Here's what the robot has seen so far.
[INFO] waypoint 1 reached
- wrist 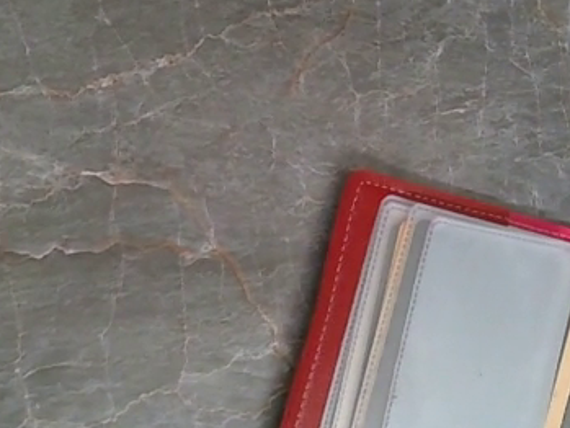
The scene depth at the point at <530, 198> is 212 millimetres.
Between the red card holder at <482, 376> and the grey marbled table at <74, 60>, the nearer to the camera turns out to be the grey marbled table.
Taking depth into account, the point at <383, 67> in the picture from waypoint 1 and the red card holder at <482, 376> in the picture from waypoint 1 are 100 millimetres apart.
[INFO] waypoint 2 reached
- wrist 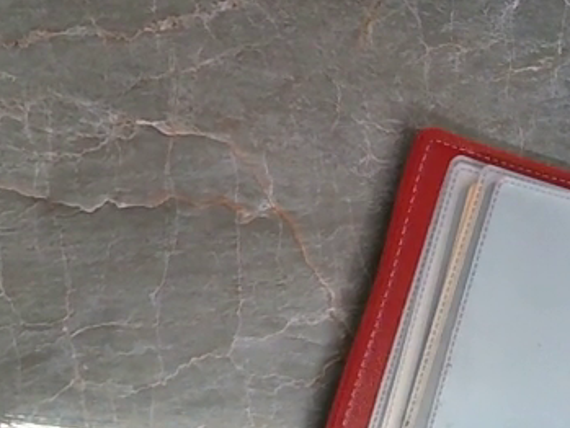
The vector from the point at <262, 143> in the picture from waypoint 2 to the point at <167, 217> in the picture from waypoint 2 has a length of 32 millimetres.
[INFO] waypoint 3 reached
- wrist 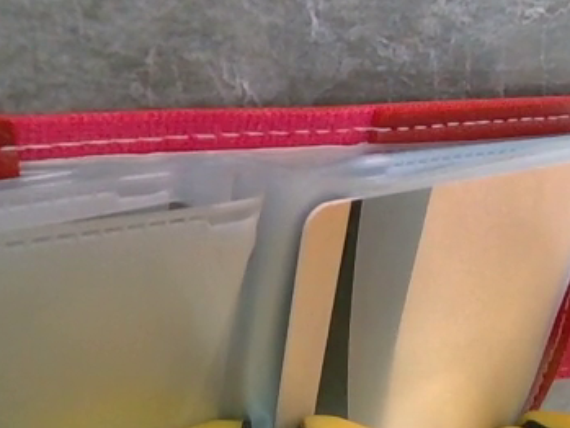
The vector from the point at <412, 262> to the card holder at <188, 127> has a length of 37 millimetres.
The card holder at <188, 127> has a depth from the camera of 71 millimetres.
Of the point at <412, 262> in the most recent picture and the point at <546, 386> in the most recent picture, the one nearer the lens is the point at <412, 262> in the most recent picture.
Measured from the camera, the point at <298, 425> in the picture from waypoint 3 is 89 millimetres away.
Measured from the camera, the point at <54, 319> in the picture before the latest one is 164 millimetres away.
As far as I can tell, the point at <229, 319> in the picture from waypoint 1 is 188 millimetres from the camera.
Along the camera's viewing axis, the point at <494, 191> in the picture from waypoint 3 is 90 millimetres out.
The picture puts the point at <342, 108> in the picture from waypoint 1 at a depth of 190 millimetres.
